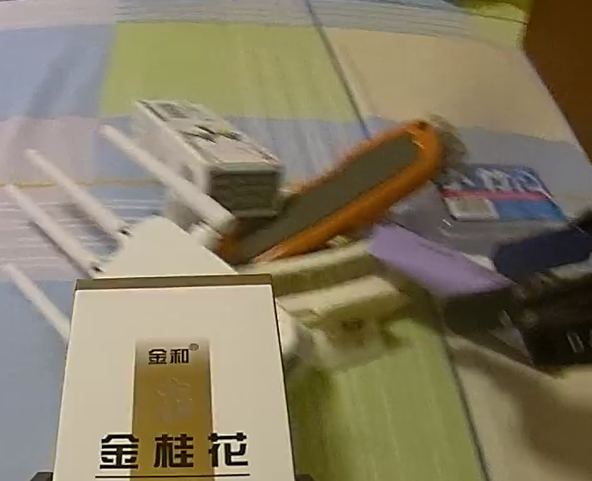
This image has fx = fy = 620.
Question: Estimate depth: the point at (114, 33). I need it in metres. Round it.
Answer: 0.49 m

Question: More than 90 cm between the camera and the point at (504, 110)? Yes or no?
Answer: No

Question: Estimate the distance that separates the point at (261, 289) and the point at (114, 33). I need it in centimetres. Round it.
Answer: 40 cm

